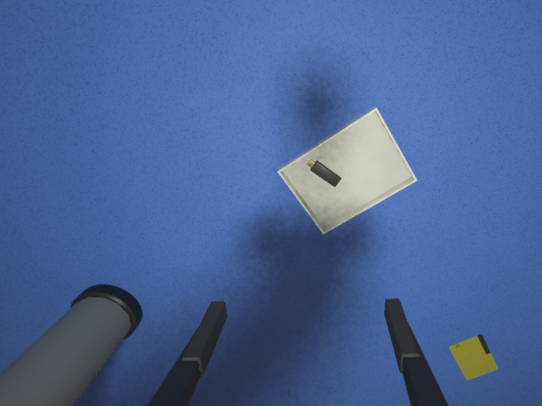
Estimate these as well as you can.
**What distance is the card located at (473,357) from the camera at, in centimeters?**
About 43.9 centimeters.

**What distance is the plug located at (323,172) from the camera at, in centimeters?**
About 35.3 centimeters.

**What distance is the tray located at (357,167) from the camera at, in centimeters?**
About 35.0 centimeters.

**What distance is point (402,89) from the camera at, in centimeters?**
About 31.1 centimeters.

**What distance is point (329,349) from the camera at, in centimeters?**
About 47.2 centimeters.

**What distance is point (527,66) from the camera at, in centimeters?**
About 27.9 centimeters.

